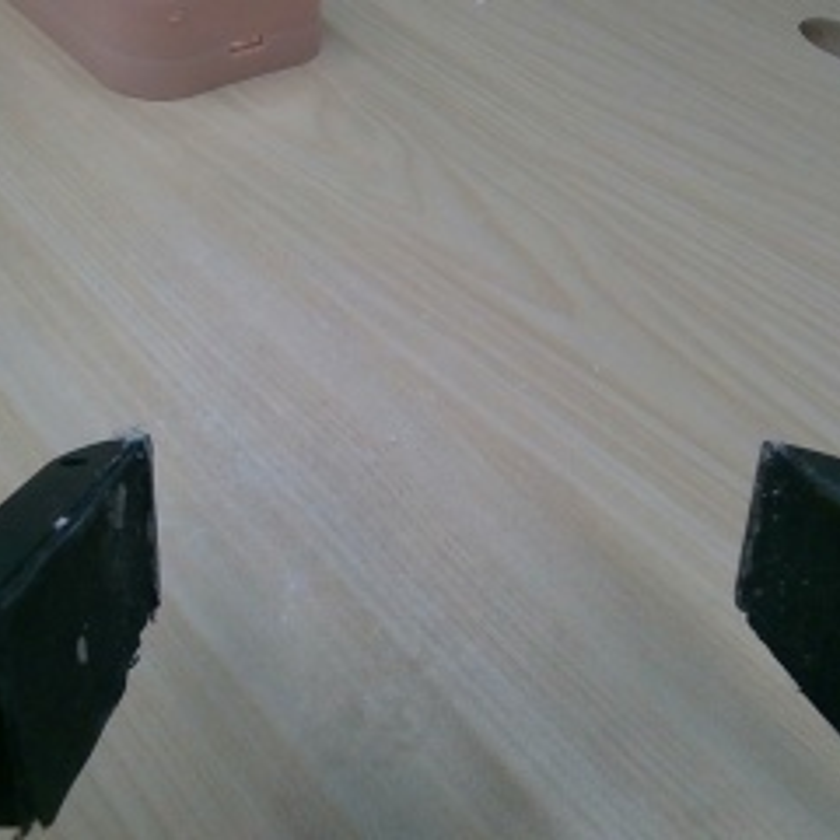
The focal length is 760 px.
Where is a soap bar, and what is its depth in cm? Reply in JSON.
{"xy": [166, 47], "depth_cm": 23.5}
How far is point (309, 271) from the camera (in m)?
0.204
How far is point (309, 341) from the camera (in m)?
0.189
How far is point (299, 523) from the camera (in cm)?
15.7
